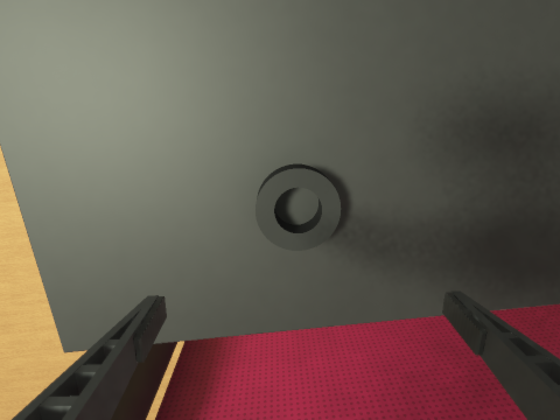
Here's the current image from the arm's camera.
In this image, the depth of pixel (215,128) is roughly 24 cm.
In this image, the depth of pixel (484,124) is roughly 24 cm.
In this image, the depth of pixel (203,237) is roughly 26 cm.
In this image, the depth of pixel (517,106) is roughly 24 cm.
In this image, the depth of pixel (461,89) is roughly 23 cm.
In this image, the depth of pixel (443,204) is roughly 26 cm.
